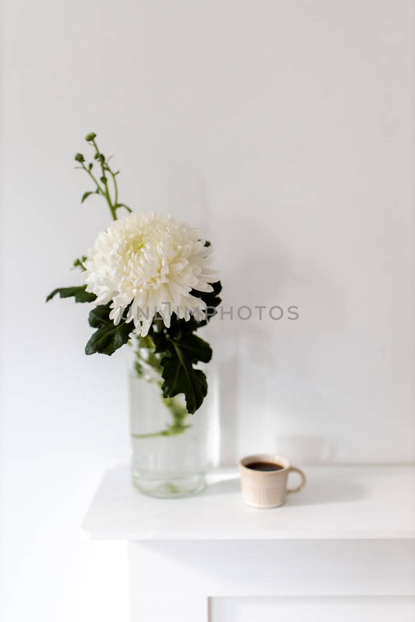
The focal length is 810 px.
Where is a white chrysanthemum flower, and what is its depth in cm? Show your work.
Pixel: (149, 269)
Edges: (83, 264), (216, 274)
Size in pixels = √((216 − 83)² + (274 − 264)²) = 133 px
Physical size ≈ 17.3 cm
Distance = focal length × physical size / size in pixels = 810 × 17.3 / 133 = 105.4 cm
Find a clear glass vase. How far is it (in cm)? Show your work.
Pixel: (165, 439)
Edges: (144, 352), (181, 495)
Size in pixels = √((181 − 144)² + (495 − 352)²) = 148 px
Physical size ≈ 21.3 cm
Distance = focal length × physical size / size in pixels = 810 × 21.3 / 148 = 116.6 cm
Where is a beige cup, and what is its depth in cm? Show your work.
Pixel: (267, 481)
Edges: (240, 483), (305, 479)
Size in pixels = √((305 − 240)² + (483 − 479)²) = 65 px
Physical size ≈ 9.0 cm
Distance = focal length × physical size / size in pixels = 810 × 9.0 / 65 = 112.2 cm
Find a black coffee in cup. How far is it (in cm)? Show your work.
Pixel: (264, 466)
Edges: (245, 465), (283, 467)
Size in pixels = √((283 − 245)² + (467 − 465)²) = 38 px
Physical size ≈ 5.5 cm
Distance = focal length × physical size / size in pixels = 810 × 5.5 / 38 = 117.2 cm
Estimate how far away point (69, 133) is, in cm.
122.2
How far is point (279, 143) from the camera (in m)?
1.220
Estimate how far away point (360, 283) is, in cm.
124.2
